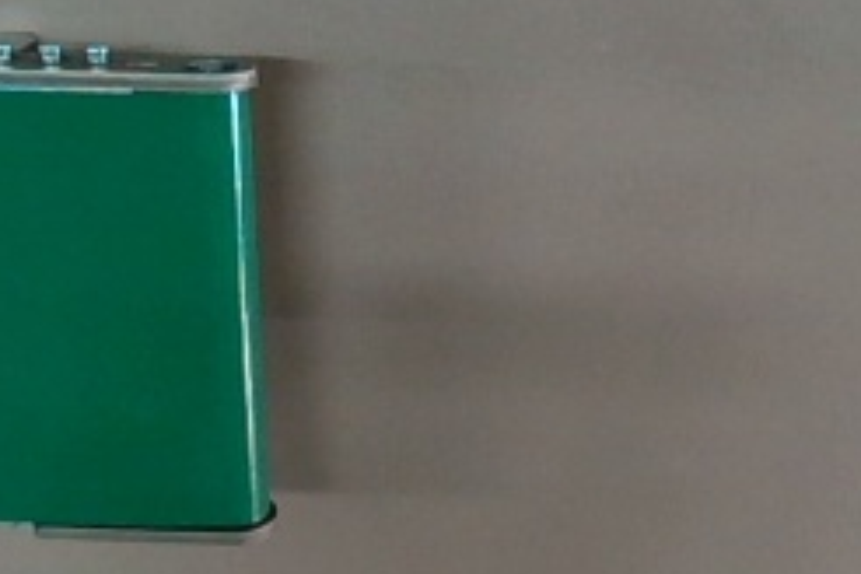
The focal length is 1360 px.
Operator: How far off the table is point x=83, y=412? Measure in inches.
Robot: about 2.7 inches
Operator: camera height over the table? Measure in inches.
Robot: about 18.5 inches
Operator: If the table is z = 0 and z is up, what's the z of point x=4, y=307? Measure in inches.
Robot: about 2.7 inches
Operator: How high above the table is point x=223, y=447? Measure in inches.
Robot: about 2.7 inches
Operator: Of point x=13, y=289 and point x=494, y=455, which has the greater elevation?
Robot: point x=13, y=289
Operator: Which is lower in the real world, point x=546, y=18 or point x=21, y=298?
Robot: point x=546, y=18
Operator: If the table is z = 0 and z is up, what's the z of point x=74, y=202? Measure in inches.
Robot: about 2.7 inches
